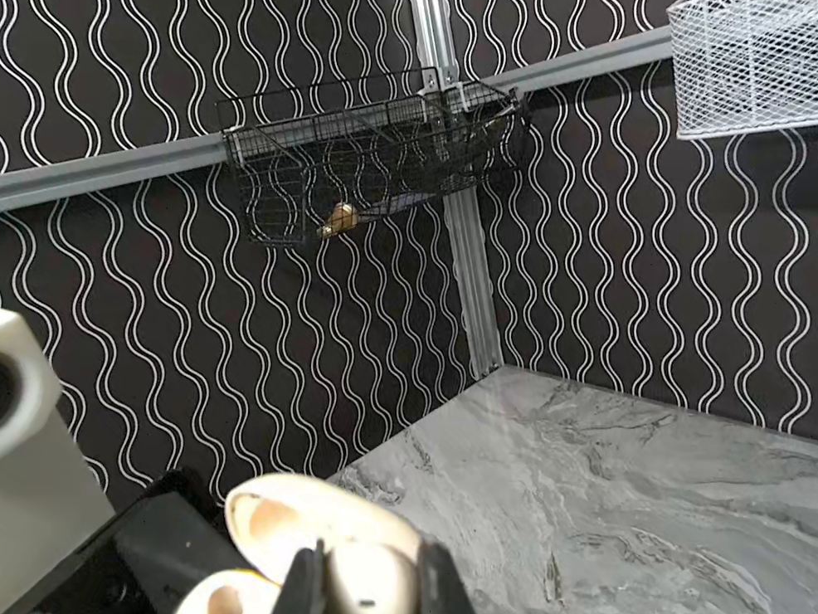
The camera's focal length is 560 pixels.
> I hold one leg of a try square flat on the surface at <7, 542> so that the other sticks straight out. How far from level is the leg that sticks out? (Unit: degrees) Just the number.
9
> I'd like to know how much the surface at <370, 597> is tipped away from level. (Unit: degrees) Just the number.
40
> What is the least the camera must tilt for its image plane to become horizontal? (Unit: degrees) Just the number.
73
